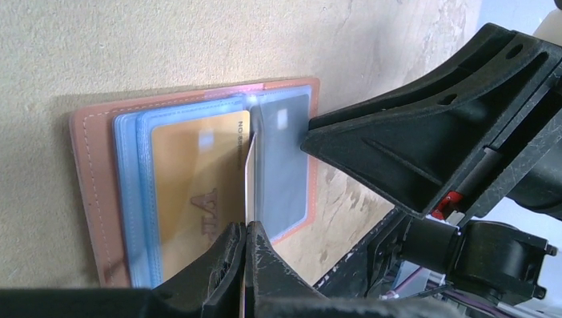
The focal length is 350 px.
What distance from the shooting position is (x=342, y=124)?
19.8 centimetres

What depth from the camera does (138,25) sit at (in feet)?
0.414

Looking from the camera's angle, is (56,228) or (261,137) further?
(261,137)

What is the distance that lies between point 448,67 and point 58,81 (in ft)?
0.638

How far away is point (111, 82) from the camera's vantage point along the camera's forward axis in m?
0.123

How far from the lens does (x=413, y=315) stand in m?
0.031

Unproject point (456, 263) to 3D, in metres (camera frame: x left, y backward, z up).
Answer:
(-0.200, -0.396, -0.119)

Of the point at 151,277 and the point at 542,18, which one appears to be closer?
the point at 151,277

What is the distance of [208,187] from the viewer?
6.24 inches

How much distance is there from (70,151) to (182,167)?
43mm

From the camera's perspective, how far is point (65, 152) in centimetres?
11.4

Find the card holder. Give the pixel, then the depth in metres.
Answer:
[90, 184], 0.121 metres

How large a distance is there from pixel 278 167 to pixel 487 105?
111mm

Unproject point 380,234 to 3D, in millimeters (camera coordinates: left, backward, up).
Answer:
(-116, -405, -88)

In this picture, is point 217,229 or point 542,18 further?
point 542,18

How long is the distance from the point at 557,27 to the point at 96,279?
0.836 ft

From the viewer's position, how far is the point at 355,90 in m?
0.278

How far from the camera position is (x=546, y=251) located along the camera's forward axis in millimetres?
363
